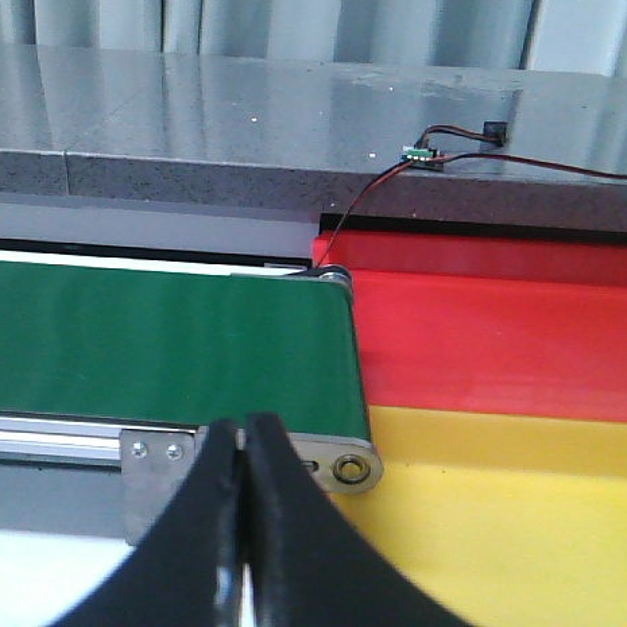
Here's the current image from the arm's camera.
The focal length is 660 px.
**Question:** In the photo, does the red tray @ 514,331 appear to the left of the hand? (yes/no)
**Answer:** No.

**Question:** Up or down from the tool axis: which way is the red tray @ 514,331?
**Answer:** Down.

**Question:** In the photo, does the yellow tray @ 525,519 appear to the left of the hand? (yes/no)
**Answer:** No.

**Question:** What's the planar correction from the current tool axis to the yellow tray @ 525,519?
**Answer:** Right 14.1 cm and down 15.7 cm.

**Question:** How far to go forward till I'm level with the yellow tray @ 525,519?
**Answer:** Approximately 17.8 cm.

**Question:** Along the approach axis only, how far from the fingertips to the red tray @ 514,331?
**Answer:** Approximately 36.7 cm.

